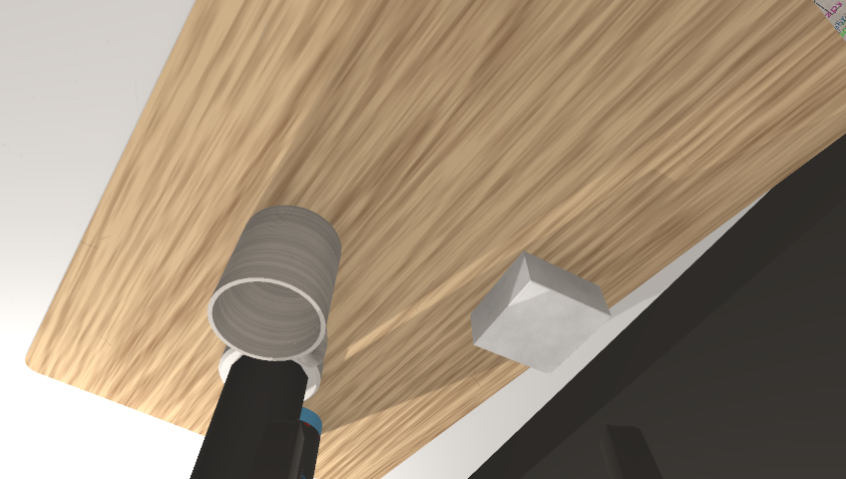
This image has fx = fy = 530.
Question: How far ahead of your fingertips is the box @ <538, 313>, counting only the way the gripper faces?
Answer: Still 208 mm.

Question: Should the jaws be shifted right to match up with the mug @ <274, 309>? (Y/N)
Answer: N

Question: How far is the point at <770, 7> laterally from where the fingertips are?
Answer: That's 192 mm to the right.

